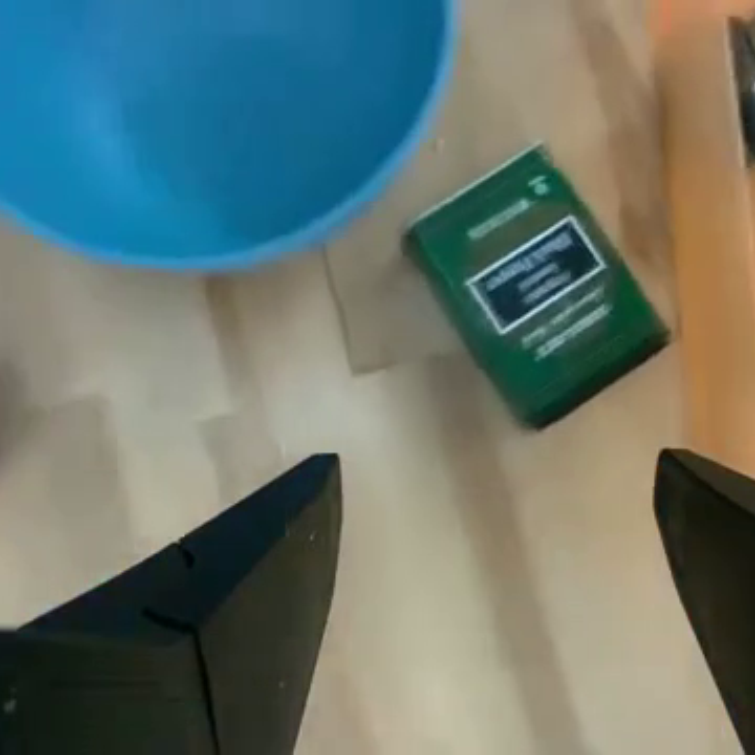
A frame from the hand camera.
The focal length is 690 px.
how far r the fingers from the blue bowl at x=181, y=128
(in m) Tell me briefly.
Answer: About 0.206 m straight-line.
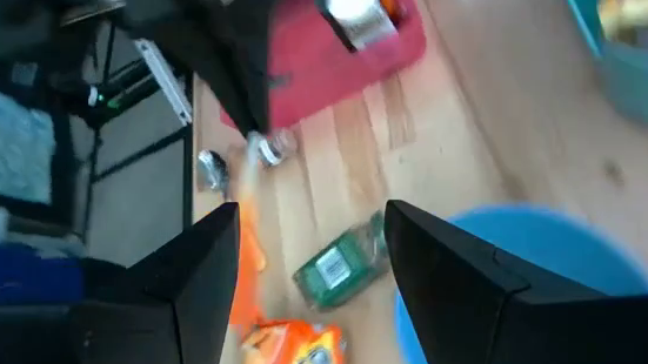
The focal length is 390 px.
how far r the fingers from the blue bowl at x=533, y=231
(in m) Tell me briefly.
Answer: About 0.230 m straight-line.
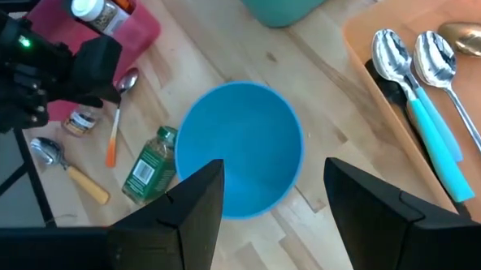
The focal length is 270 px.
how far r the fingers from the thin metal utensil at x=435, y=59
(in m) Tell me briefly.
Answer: About 0.269 m straight-line.
